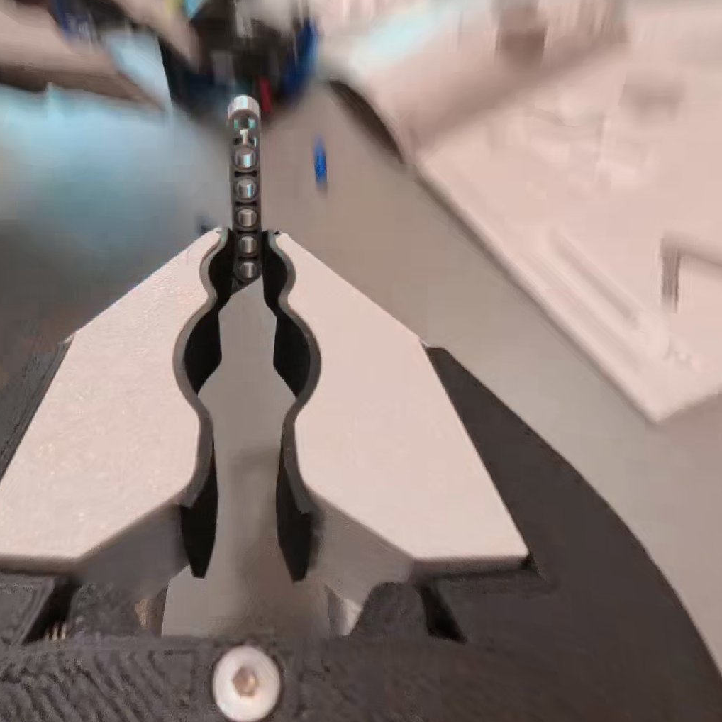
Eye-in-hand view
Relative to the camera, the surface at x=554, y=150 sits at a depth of 22.3 cm.
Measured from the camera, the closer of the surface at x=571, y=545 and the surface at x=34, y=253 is the surface at x=571, y=545.
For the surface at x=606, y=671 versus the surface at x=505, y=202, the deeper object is the surface at x=505, y=202.
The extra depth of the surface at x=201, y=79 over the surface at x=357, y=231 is 6.7 cm.
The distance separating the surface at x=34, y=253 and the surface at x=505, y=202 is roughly 23.4 cm.
